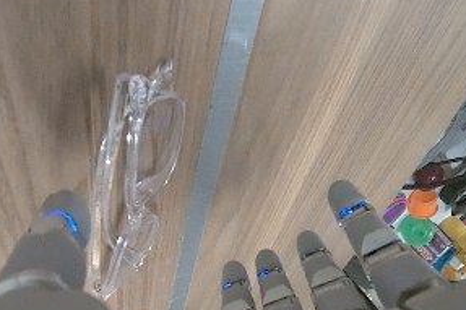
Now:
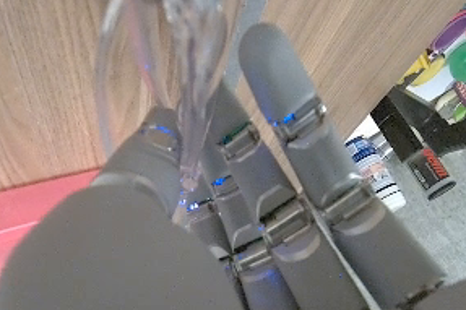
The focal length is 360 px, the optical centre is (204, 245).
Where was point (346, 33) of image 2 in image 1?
[284, 242]
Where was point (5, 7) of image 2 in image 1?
out of view
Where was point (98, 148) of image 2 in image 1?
out of view
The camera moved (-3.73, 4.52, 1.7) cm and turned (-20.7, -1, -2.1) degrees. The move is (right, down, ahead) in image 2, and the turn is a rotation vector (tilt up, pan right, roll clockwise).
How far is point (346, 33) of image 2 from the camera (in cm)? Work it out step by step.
Same point in image 1: (284, 242)
Lens distortion: small, but non-square pixels can throw off triangulation
Estimated depth ≈ 31.8 cm
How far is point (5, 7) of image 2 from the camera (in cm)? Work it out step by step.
Same point in image 1: out of view, so can't triangulate
Estimated depth ≈ 17.9 cm
